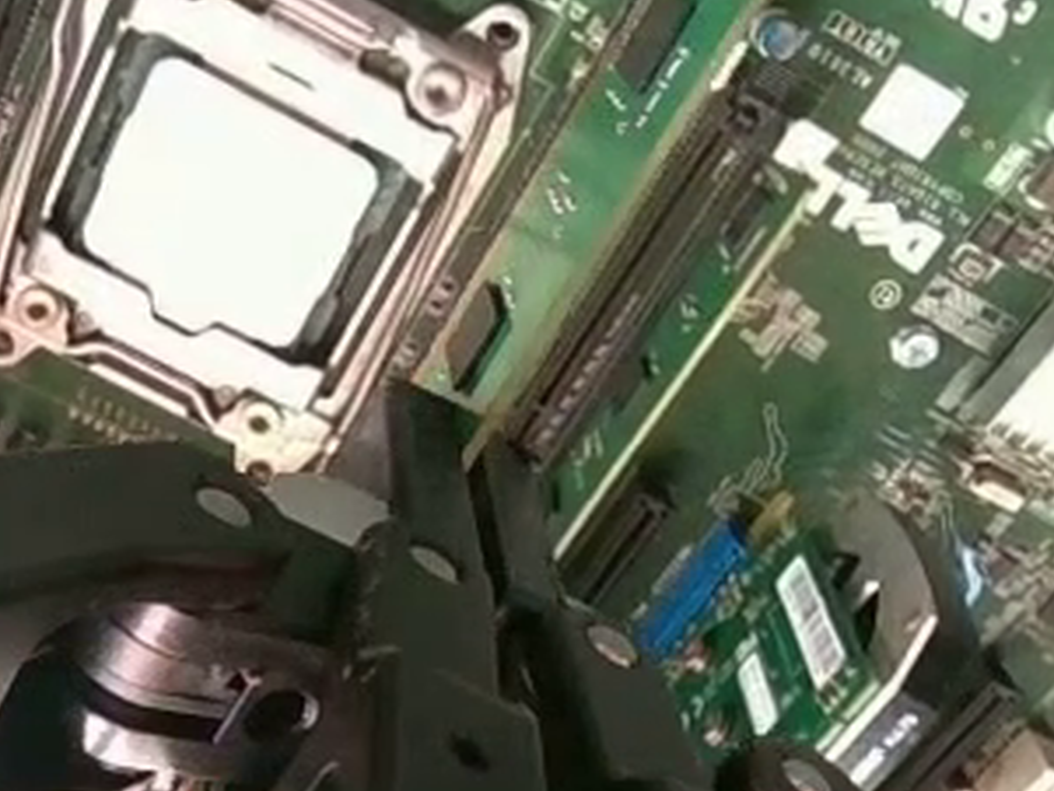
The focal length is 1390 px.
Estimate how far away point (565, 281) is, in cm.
17.1
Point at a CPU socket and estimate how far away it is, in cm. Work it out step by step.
Position in the image: (257, 155)
Opposite edges: (50, 70), (437, 268)
Size in the image = sqrt((437 - 50)**2 + (268 - 70)**2) = 435 px
True size ~ 7.5 cm
Depth = focal length * true size / size in the image = 1390 * 7.5 / 435 = 24.0 cm
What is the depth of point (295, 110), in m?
0.235
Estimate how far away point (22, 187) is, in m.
0.247
